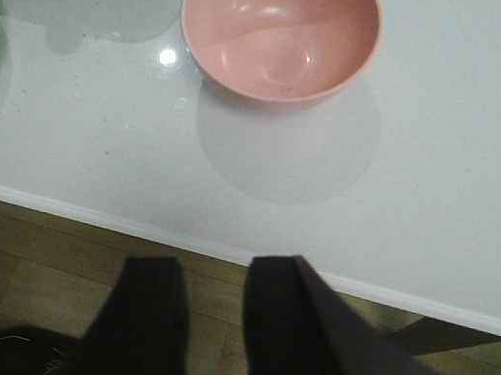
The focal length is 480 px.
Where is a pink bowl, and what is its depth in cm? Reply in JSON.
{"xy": [282, 18], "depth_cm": 37.4}
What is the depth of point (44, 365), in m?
0.947
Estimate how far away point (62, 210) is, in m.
0.338
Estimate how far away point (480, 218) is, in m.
0.327
